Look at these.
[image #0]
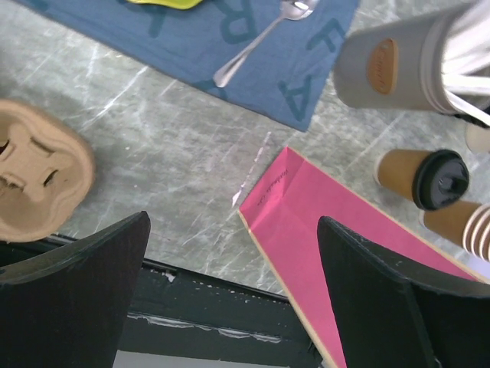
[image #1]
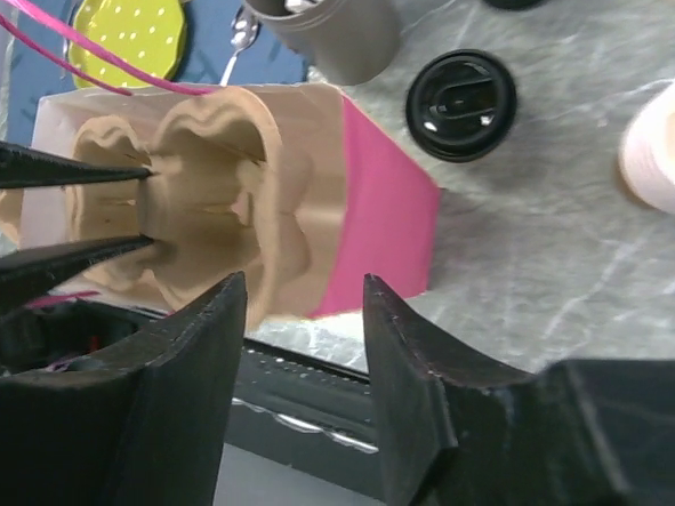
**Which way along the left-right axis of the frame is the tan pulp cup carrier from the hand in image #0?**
left

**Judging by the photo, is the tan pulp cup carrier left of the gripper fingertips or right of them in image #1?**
left

